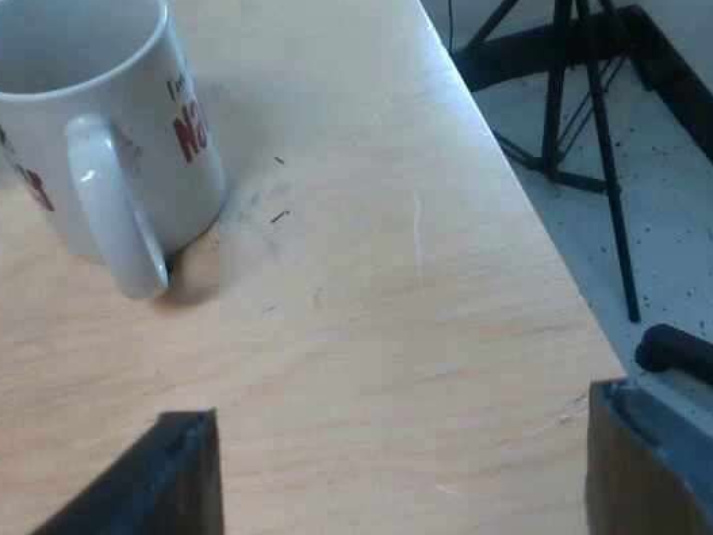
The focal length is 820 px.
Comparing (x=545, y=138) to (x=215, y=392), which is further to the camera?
(x=545, y=138)

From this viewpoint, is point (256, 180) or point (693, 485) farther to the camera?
point (256, 180)

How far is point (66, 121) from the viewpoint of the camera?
299 mm

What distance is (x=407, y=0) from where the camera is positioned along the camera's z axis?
1.538 feet

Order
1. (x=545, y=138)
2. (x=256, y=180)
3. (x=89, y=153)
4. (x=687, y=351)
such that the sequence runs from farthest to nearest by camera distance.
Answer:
(x=545, y=138) → (x=687, y=351) → (x=256, y=180) → (x=89, y=153)

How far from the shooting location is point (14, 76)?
1.129 feet

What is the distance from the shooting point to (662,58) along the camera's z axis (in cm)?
144.8

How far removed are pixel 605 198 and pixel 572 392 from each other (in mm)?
1114

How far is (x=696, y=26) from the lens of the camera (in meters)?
1.340

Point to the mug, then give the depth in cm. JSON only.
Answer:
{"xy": [188, 165], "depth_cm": 34.6}

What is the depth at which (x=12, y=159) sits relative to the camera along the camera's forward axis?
1.075ft

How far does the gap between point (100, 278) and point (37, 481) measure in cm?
9.3

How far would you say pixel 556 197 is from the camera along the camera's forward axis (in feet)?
4.474

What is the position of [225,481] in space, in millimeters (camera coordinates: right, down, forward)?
(-46, 76, 295)

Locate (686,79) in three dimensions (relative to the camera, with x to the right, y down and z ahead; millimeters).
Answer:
(559, -319, 1393)

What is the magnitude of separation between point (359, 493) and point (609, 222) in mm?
1119

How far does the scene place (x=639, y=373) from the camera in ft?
3.728

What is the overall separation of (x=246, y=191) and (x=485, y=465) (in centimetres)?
17.3
